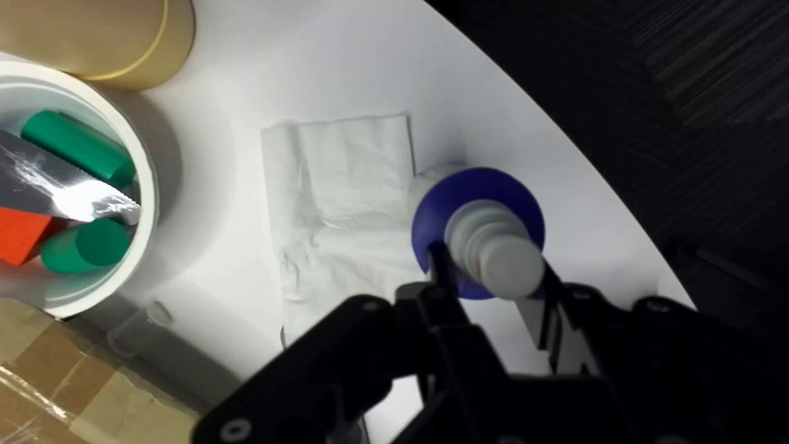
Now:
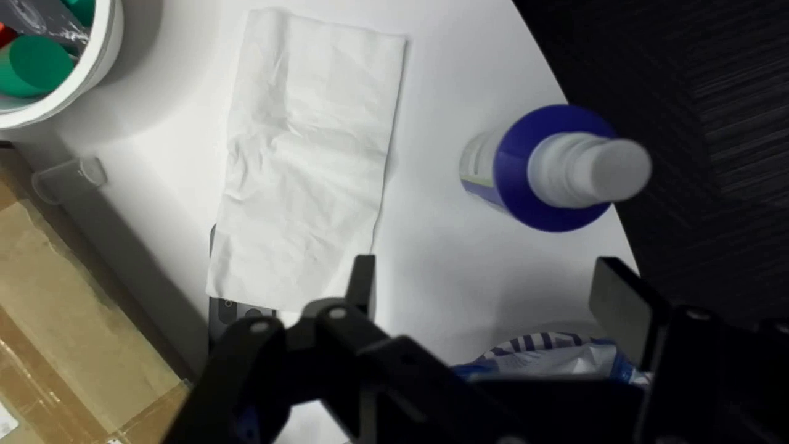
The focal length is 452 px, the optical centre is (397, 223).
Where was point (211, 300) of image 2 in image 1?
hidden
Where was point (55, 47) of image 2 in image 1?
[109, 223]
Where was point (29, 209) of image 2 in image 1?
[127, 374]
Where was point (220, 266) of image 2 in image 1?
hidden
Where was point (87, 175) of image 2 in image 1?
[155, 320]
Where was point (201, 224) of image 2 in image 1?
[269, 332]
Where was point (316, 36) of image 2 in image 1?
[326, 136]
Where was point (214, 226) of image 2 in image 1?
[282, 329]
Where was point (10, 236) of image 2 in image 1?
[121, 405]
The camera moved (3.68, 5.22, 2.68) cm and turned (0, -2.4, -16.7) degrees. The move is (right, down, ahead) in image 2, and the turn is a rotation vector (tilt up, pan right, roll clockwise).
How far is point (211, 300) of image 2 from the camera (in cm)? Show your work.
In image 1: hidden, so can't triangulate
Depth by eye ≈ 32.4 cm
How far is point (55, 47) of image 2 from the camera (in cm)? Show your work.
In image 1: (109, 223)
Lens distortion: small
Without the rotation = (109, 223) rotated by (0, 2.4, 16.7) degrees = (146, 145)
Parallax in y = 145 - 47 = 98 px
Pixels from centre = 145 - 223 = -78 px
Depth = (focal length * move down - pixels from centre * move ahead) / parallax = (452 * 5.22 - (-78) * 2.68) / 98 = (2359.44 - (-209.04)) / 98 = 2568.48 / 98 = 26.2 cm
